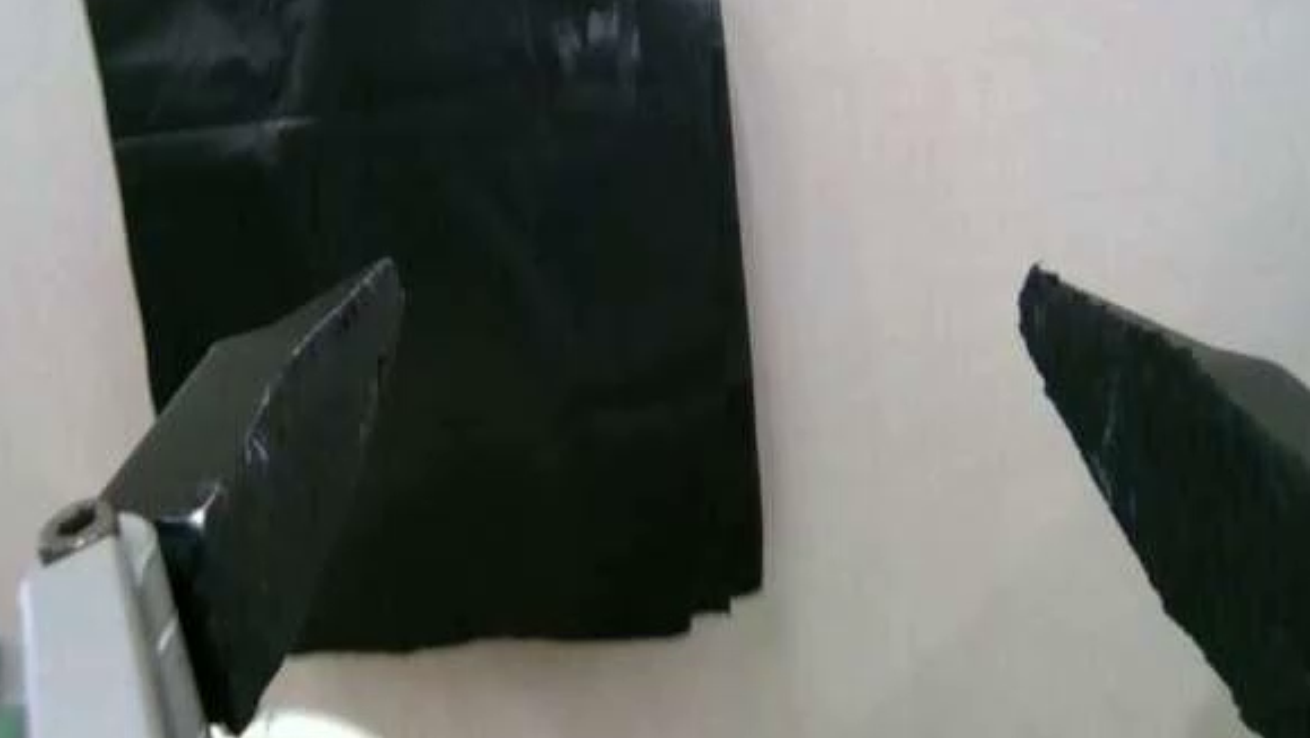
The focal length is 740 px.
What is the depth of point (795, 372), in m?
0.430
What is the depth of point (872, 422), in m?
0.431
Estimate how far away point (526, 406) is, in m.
0.391
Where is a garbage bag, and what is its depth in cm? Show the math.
Position in the image: (458, 78)
Opposite edges: (126, 210), (733, 160)
Size in the image = sqrt((733 - 126)**2 + (210 - 160)**2) = 609 px
Real size ~ 31.8 cm
Distance = focal length * real size / size in the image = 740 * 31.8 / 609 = 38.6 cm
